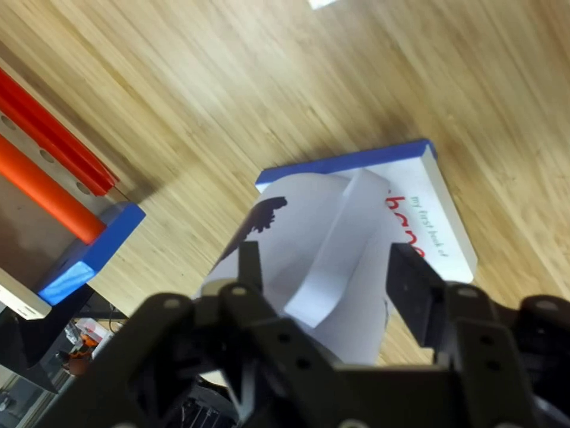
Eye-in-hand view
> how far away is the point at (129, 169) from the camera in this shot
I'd estimate 0.364 m.
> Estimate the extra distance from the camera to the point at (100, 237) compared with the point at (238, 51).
Looks like 0.080 m.
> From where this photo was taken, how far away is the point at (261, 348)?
0.093 m or so.
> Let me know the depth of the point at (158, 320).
The point at (158, 320) sits about 0.107 m away.
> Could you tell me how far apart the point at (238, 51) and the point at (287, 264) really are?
My estimate is 0.116 m.
